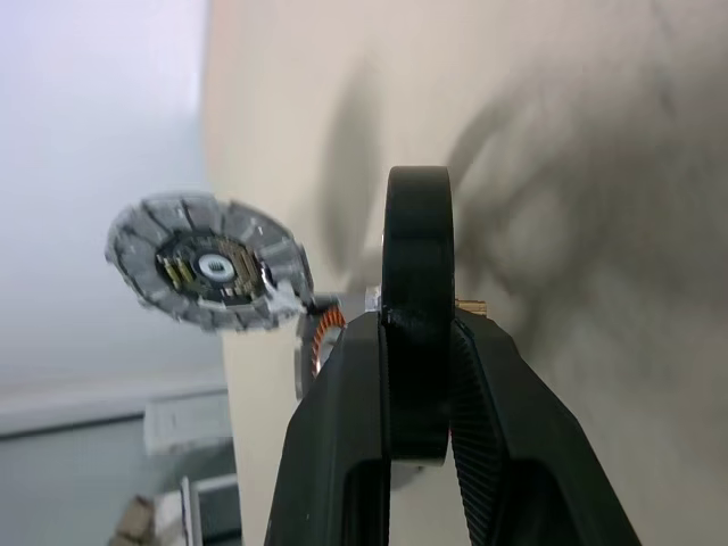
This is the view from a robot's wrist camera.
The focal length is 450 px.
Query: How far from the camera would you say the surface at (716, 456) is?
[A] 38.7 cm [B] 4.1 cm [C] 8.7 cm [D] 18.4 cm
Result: C
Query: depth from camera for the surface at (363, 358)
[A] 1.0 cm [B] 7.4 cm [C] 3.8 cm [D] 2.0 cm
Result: B
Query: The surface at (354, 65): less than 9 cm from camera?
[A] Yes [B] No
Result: B
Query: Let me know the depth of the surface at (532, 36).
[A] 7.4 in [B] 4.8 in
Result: B
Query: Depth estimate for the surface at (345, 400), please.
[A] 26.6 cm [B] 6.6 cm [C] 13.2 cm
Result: B
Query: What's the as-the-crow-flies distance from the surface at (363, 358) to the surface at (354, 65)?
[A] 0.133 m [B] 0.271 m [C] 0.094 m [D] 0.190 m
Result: D
